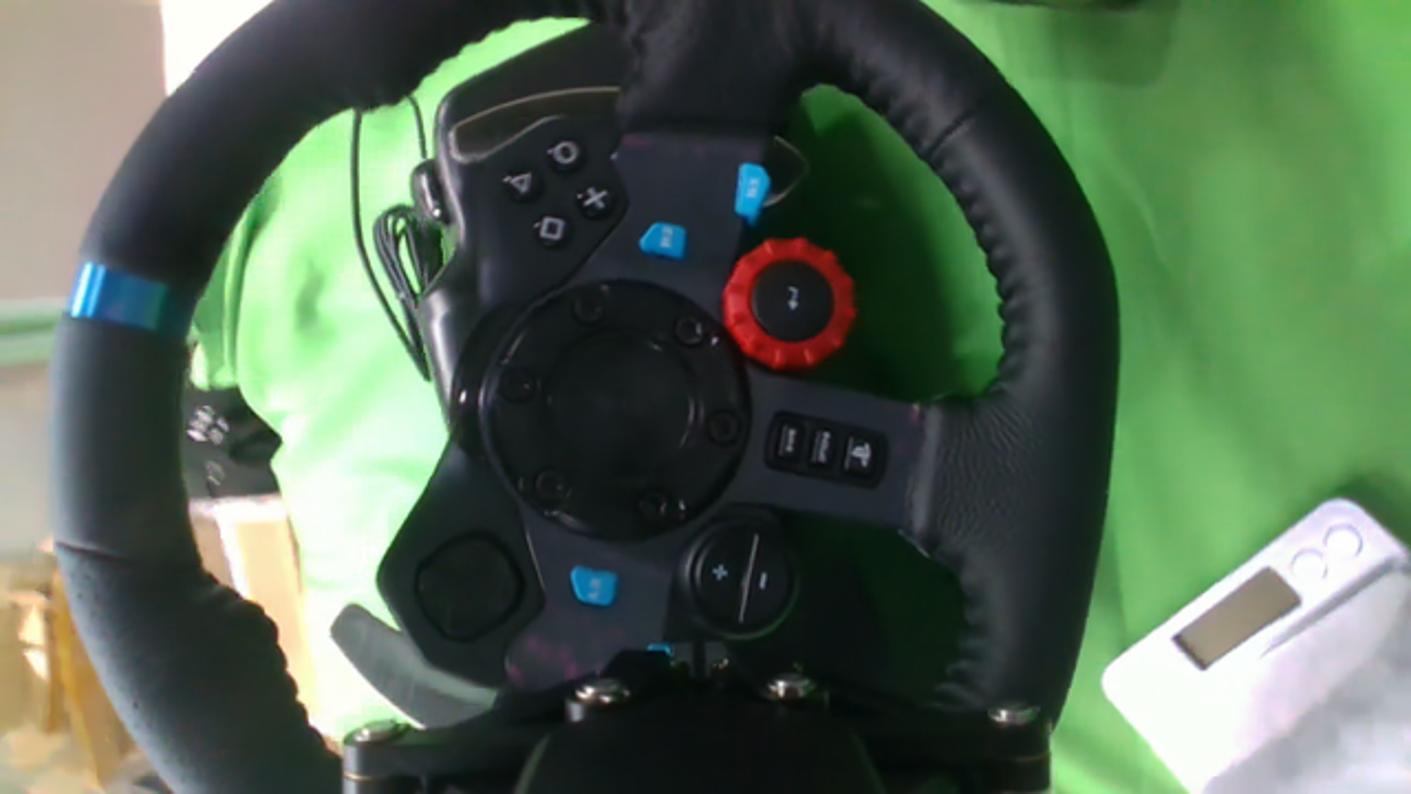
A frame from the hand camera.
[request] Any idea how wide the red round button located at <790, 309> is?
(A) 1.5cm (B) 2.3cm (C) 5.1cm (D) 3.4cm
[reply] D
